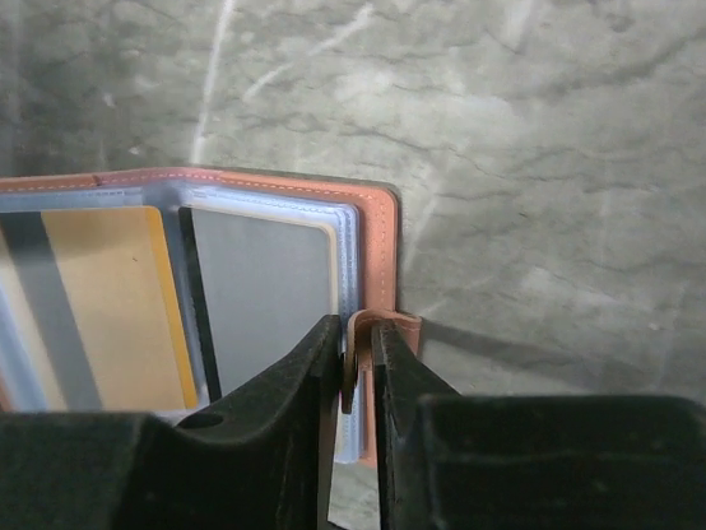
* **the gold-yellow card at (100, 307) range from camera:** 18.3 cm
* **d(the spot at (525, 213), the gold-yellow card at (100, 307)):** 14.9 cm
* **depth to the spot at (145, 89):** 16.1 cm
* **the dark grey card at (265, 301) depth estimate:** 17.1 cm
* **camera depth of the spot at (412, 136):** 13.1 cm
